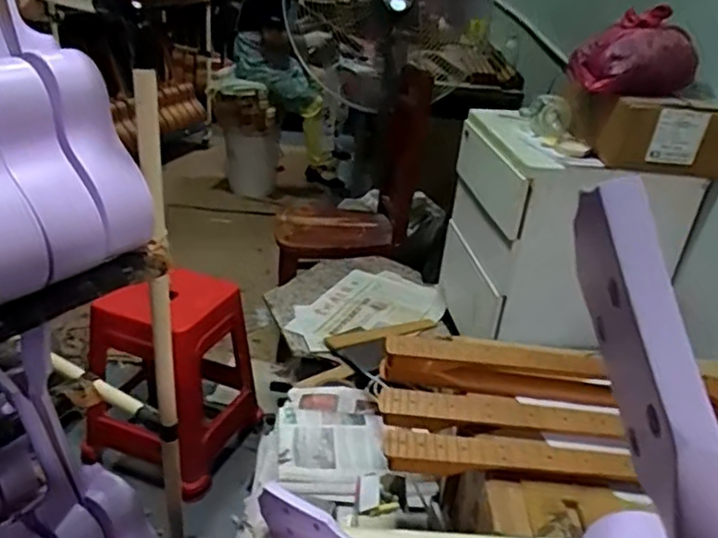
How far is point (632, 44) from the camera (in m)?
1.124
